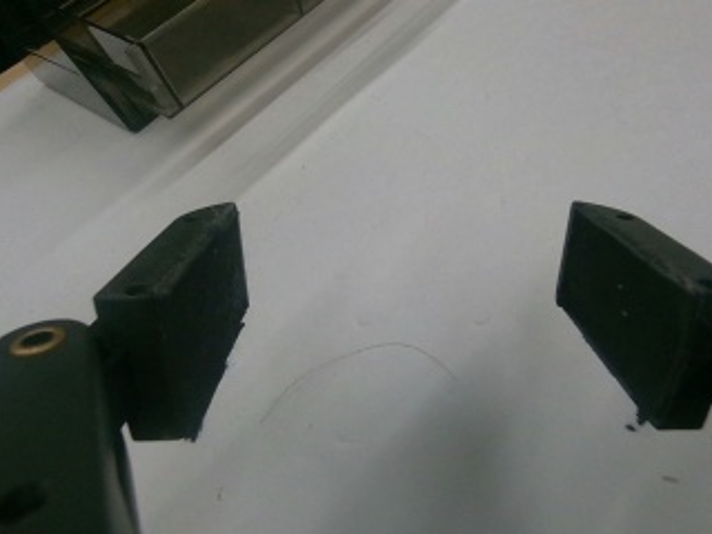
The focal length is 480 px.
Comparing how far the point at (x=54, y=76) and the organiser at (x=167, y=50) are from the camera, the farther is the point at (x=54, y=76).
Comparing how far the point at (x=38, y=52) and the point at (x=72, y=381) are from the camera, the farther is the point at (x=38, y=52).
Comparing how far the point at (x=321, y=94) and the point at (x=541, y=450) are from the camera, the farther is the point at (x=321, y=94).
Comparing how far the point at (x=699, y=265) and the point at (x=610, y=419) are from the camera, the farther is the point at (x=610, y=419).
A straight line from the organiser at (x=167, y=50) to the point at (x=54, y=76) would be 154 millimetres long.
